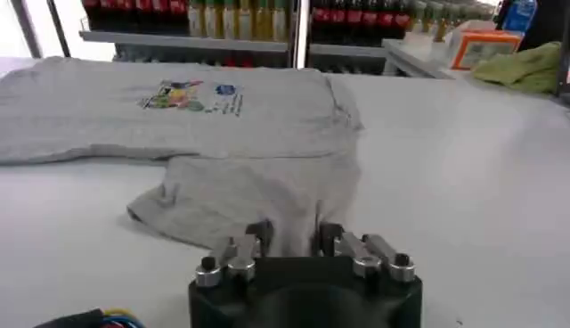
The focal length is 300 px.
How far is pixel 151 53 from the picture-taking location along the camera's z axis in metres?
1.326

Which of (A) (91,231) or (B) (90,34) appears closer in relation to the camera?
(A) (91,231)

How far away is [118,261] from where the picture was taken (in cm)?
18.5

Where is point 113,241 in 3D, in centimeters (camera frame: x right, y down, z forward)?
(-11.7, 4.8, 19.6)

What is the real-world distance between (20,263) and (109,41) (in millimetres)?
1417

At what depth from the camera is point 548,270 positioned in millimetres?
205

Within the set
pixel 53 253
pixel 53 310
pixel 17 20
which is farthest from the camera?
pixel 17 20

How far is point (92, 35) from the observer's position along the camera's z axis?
1.272m

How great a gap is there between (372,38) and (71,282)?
4.565 ft

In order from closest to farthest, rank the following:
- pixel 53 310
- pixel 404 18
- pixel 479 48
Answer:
1. pixel 53 310
2. pixel 479 48
3. pixel 404 18

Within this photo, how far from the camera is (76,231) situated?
7.89 inches

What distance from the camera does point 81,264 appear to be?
18.2 centimetres

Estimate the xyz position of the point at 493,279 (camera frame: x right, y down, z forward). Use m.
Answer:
(0.139, 0.074, 0.197)

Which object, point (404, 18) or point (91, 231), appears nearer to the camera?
point (91, 231)

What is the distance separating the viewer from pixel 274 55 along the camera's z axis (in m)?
1.352

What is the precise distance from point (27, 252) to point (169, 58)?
4.391ft

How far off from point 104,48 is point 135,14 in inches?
31.94

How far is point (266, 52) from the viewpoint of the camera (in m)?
1.325

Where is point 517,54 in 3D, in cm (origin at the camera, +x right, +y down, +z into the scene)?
(50.6, -25.3, 64.4)

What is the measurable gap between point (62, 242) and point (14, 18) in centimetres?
242.5

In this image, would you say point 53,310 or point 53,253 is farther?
point 53,253

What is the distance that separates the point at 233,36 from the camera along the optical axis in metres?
1.267

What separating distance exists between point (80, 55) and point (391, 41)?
76.55 inches
